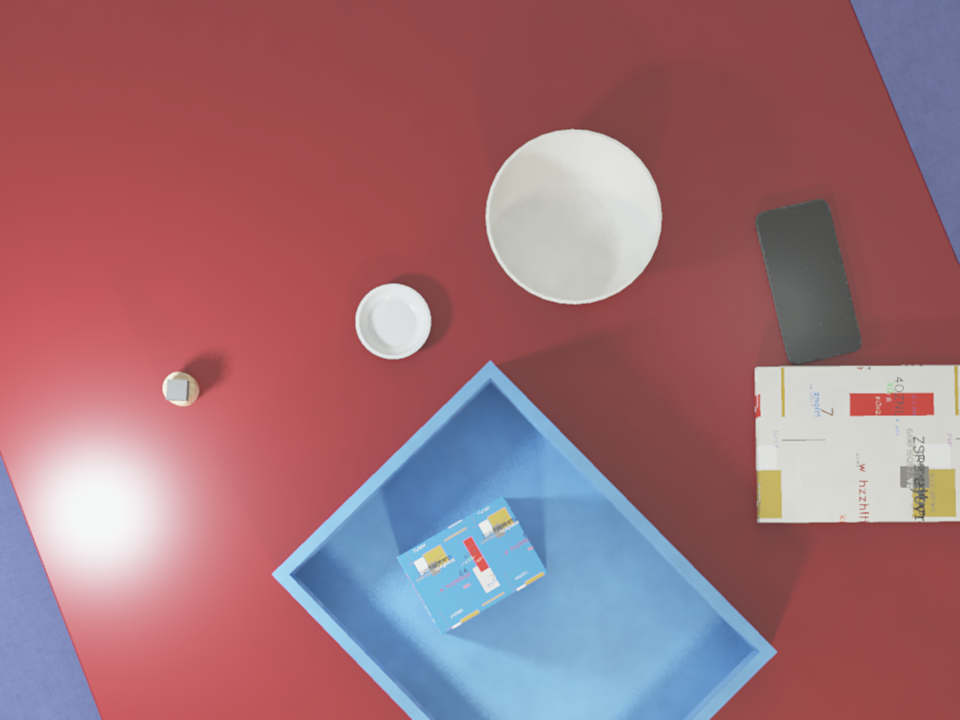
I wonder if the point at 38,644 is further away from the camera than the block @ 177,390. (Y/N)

Y

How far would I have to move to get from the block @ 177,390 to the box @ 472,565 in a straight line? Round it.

Straight line: 1 foot.

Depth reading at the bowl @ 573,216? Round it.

Depth: 9 feet.

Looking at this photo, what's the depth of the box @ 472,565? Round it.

It's roughly 9 feet from the lens.

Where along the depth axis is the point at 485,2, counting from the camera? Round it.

Around 9 feet.

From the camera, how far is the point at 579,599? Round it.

Close to 9 feet.

